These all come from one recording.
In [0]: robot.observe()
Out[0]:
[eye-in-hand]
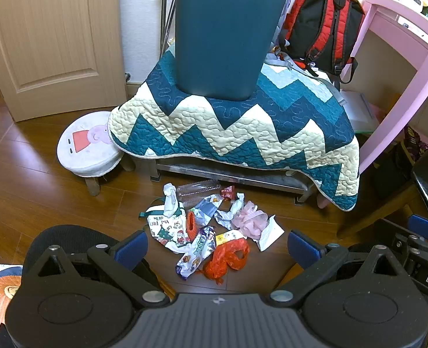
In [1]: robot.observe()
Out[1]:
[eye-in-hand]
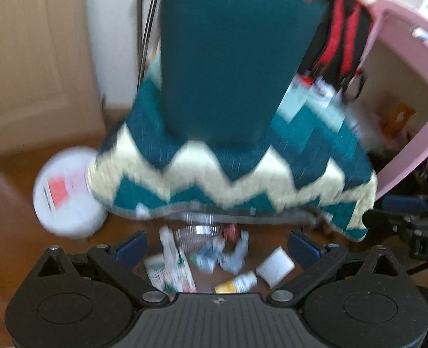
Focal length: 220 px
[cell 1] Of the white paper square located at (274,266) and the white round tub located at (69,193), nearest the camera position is the white round tub.
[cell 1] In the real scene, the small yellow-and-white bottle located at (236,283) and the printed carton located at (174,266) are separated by 19.0 cm, point to point.
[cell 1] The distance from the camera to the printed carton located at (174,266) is 59.1 cm.
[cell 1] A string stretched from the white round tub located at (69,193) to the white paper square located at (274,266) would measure 68.1 cm.
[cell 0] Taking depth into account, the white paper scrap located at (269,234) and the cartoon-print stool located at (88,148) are 67.5 cm apart.
